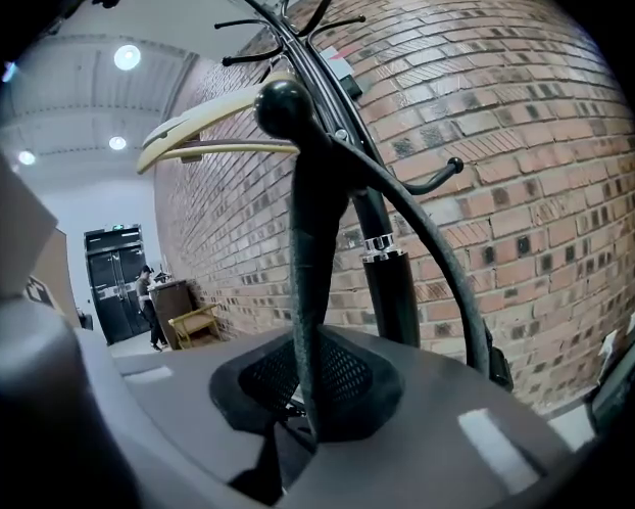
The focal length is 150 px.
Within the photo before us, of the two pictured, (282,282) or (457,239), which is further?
(282,282)

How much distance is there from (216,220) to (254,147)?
841 mm

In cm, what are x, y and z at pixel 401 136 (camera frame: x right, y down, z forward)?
(20.4, -28.4, 29.1)

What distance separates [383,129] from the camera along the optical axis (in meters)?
0.307

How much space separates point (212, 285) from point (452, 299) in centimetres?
137.6

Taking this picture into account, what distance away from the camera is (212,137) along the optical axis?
754 mm

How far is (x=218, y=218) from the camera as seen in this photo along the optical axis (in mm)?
808

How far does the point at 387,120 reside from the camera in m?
0.295

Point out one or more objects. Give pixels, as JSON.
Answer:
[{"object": "dark bag strap", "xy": [300, 247]}, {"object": "ball-tipped hook", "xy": [283, 99]}]

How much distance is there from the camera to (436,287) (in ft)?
1.052

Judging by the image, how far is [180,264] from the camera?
171.8 centimetres

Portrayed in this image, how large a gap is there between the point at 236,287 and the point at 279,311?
1.183 ft

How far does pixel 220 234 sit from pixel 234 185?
32.6cm

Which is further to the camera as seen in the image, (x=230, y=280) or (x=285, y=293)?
(x=230, y=280)

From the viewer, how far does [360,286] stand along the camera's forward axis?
1.403 ft

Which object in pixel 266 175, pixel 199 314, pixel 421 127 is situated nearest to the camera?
pixel 421 127

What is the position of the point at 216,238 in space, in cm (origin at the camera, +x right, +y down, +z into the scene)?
(-63.4, -9.9, 86.6)

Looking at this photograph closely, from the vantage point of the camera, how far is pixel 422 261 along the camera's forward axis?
32.9cm
